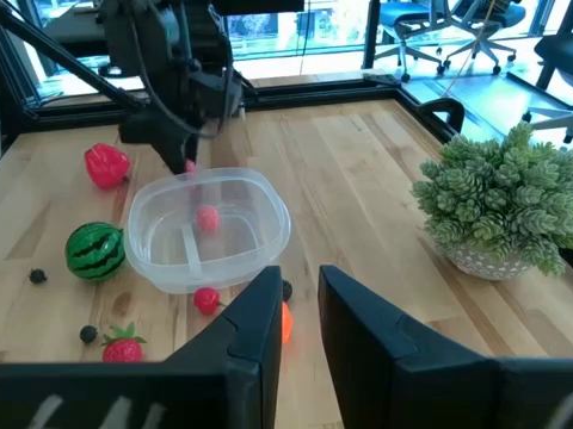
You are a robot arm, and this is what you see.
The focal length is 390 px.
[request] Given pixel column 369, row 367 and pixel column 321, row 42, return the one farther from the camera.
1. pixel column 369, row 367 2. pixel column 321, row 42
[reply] 2.
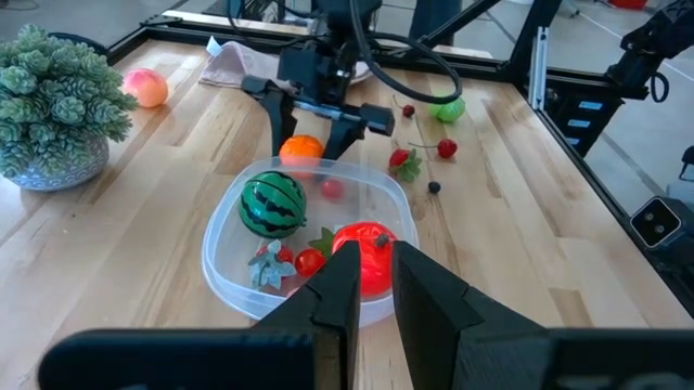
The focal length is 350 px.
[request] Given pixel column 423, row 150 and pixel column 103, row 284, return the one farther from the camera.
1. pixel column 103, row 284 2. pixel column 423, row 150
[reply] 2.
